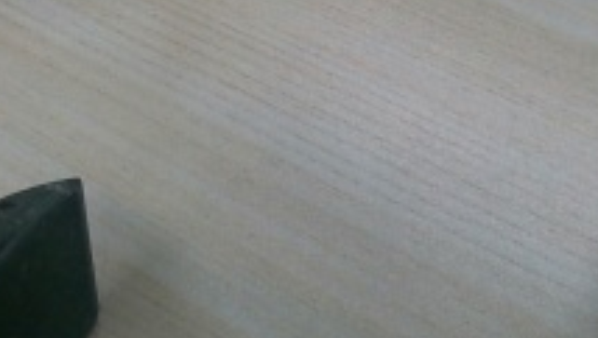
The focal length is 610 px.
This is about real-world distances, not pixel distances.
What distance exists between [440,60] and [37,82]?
0.078 metres

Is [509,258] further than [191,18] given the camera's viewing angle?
No

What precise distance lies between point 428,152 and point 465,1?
37mm

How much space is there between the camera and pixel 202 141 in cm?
11.2

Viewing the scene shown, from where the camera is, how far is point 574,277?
0.097 m

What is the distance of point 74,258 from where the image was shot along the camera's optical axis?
0.078m

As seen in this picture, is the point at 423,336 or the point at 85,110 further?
the point at 85,110

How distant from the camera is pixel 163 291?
0.100 meters

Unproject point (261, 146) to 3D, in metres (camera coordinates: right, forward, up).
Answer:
(-0.007, 0.111, 0.004)

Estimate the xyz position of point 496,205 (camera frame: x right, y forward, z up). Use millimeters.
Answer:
(34, 103, -6)

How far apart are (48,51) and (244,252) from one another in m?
0.059

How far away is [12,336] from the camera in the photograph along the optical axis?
0.066m

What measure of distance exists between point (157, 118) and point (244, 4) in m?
0.031

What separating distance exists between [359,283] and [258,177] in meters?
0.026

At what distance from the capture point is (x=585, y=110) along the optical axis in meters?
0.110

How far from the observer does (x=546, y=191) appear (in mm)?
104

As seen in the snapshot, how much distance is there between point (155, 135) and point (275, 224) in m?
0.029

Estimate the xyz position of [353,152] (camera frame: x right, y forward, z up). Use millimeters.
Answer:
(10, 109, 3)

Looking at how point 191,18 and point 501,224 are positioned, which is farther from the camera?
point 191,18

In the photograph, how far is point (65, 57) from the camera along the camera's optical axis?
122mm

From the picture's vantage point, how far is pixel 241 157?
0.110 m
